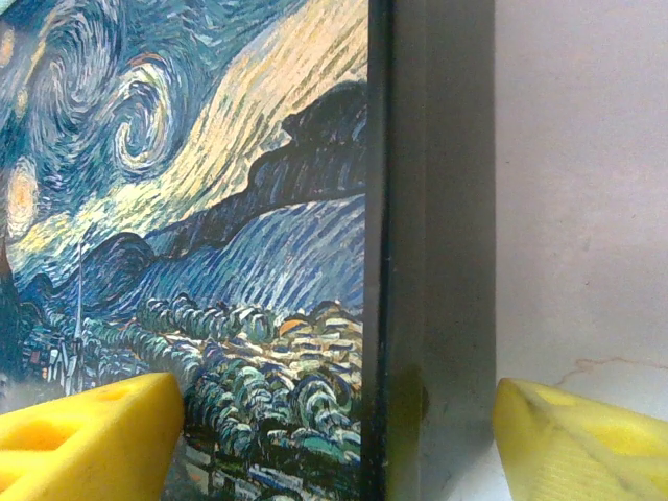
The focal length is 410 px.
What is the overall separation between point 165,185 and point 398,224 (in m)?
0.063

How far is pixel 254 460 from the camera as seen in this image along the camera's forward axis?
77mm

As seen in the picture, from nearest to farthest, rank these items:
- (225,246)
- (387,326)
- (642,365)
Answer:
(387,326), (225,246), (642,365)

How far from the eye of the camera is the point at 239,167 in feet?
0.281

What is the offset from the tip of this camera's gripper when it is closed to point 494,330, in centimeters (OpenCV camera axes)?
(5.2, -0.7, 4.0)

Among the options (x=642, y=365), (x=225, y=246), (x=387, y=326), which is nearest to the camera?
(x=387, y=326)

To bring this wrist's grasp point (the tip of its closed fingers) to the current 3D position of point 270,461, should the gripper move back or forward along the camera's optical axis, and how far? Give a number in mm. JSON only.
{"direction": "back", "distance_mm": 19}

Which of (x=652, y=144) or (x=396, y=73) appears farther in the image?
(x=652, y=144)

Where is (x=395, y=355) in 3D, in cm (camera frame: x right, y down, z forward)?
(1.0, 1.7, 6.5)

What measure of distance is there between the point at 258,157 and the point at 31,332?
118 mm

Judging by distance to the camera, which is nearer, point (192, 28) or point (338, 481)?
point (338, 481)

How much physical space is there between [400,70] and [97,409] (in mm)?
80

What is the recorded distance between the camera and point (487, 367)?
13.1 centimetres

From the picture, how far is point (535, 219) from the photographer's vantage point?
0.130 m

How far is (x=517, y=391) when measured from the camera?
0.083 metres

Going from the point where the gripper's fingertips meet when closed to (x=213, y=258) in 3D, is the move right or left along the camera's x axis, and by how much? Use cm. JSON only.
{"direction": "left", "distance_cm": 2.7}

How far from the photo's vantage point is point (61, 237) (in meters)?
0.133

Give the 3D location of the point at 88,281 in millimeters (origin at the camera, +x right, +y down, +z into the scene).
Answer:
(-72, 9, 121)

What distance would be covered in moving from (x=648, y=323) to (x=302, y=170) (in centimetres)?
10.5

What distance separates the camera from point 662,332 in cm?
11.0

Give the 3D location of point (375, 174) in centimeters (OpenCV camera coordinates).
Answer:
(0.7, -1.2, 6.7)

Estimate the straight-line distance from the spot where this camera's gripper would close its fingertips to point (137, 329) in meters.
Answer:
0.053

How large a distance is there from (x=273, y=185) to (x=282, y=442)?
4.8cm

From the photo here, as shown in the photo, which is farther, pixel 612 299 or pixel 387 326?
pixel 612 299

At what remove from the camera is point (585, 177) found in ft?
0.403

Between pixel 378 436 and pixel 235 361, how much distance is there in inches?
1.31

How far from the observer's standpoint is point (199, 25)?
3.82 inches
